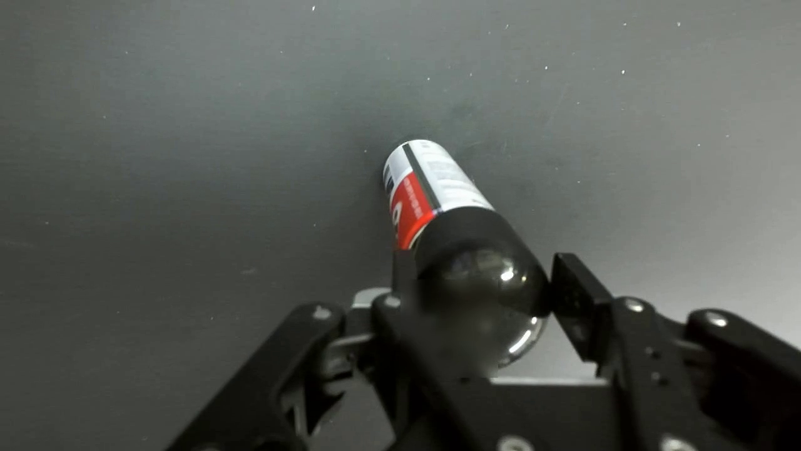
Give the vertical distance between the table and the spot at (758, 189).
Measured up from the table, the spot at (758, 189) is at 0 mm.
